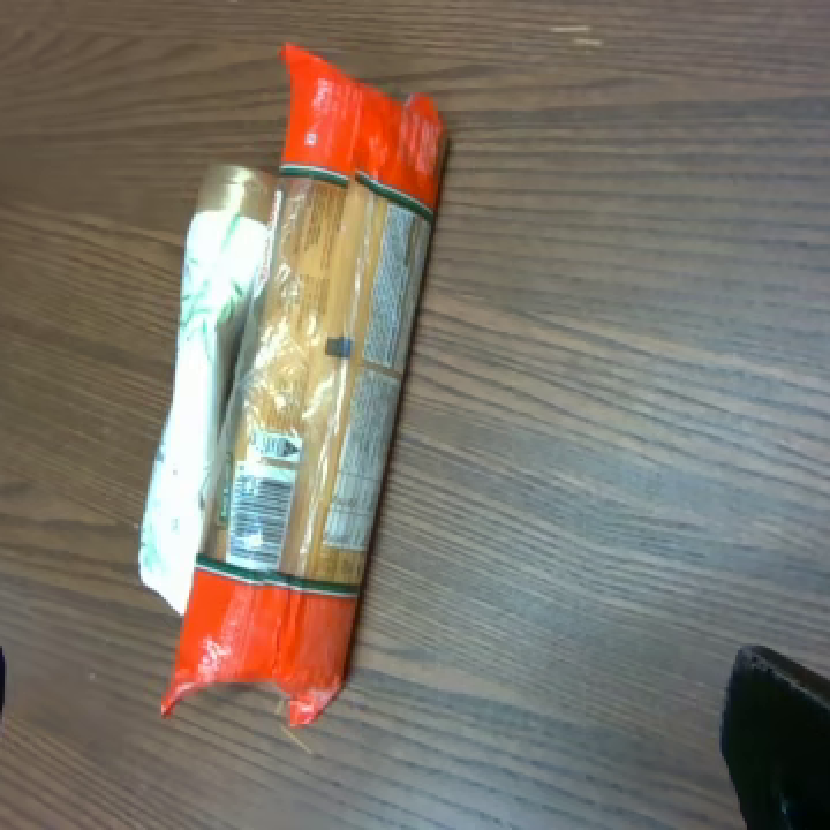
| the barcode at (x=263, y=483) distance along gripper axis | 0.208m |
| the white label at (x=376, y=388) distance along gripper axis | 0.247m |
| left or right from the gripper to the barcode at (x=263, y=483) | left |
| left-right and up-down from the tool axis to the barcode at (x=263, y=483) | 0.041m to the left, 0.090m down |
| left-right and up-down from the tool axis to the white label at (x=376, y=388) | 0.007m to the right, 0.063m down |
